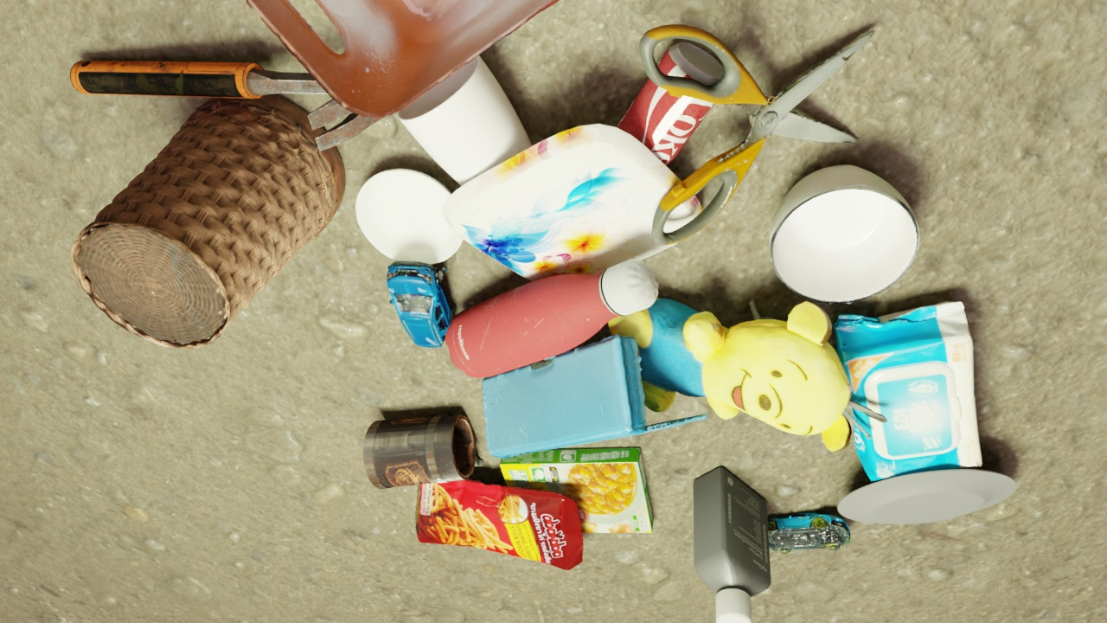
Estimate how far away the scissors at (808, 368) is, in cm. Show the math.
Opposite edges: (732, 410), (878, 411)
Real size parallel to the image plane ≈ 14.0 cm
Size in the image = √((878 − 732)² + (411 − 410)²) = 146 px
Focal length ≈ 790 px
Distance from the camera = focal length × real size ÷ size in the image = 790 × 14.0 ÷ 146 = 75.8 cm
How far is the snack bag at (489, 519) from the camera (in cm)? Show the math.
Opposite edges: (417, 506), (582, 537)
Real size parallel to the image plane ≈ 20.9 cm
Size in the image = √((582 − 417)² + (537 − 506)²) = 168 px
Distance from the camera = focal length × real size ÷ size in the image = 790 × 20.9 ÷ 168 = 98.3 cm
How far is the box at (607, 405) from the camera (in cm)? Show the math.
Opposite edges: (488, 453), (705, 414)
Real size parallel to the image plane ≈ 22.4 cm
Size in the image = √((705 − 488)² + (453 − 414)²) = 220 px
Distance from the camera = focal length × real size ÷ size in the image = 790 × 22.4 ÷ 220 = 80.4 cm
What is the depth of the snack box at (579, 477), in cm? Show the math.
Opposite edges: (505, 482), (646, 482)
Real size parallel to the image plane ≈ 17.2 cm
Size in the image = 646 − 505 = 141 px
Distance from the camera = focal length × real size ÷ size in the image = 790 × 17.2 ÷ 141 = 96.4 cm
